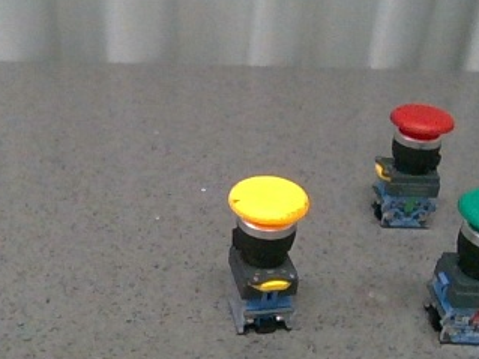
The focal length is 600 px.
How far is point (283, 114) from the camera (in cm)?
57.4
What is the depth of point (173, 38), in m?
0.695
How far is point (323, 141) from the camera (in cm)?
51.9
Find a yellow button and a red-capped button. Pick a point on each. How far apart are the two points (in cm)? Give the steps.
Yellow button: at (266, 202), depth ≈ 28.7 cm
Red-capped button: at (419, 122), depth ≈ 37.0 cm
Offset in the image plane ≈ 11.8 cm
Depth offset = 37.0 − 28.7 = 8.3 cm
Total distance = √(offset in the image plane² + depth offset²) = √(11.8² + 8.3²) = 14.4 cm
